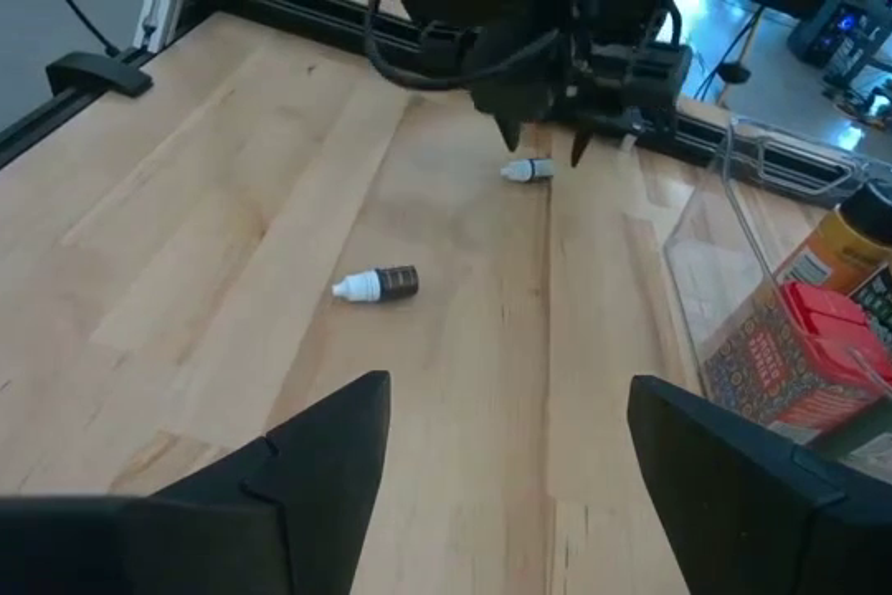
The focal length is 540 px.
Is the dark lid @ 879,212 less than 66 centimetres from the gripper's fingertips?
yes
